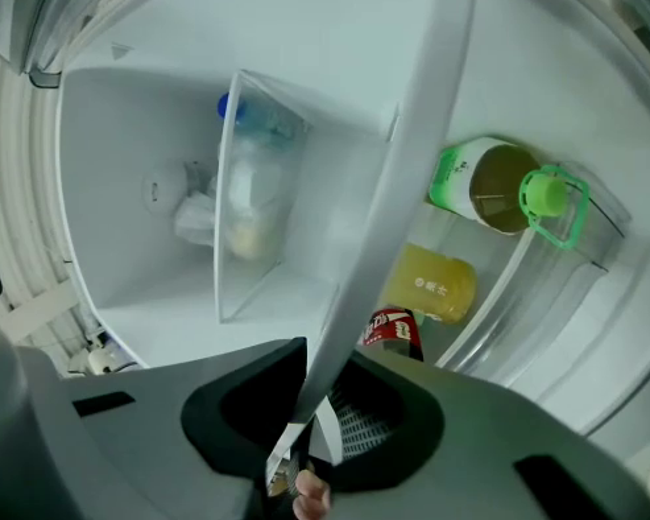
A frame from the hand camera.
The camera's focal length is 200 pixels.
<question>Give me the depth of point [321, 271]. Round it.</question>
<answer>22 in.</answer>
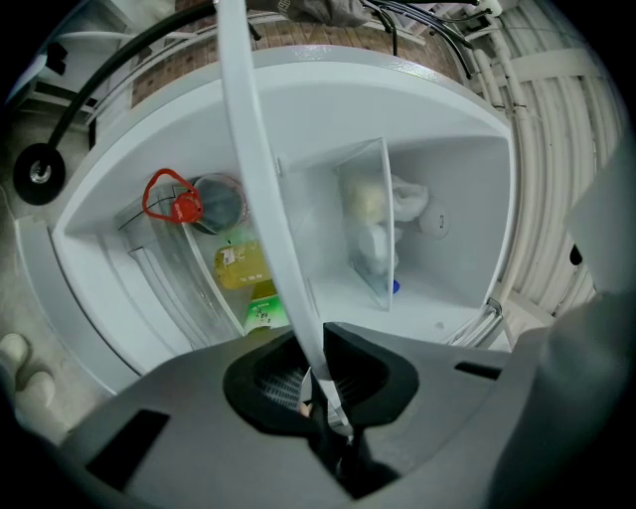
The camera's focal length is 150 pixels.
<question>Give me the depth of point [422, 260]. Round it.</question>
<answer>19 in.</answer>
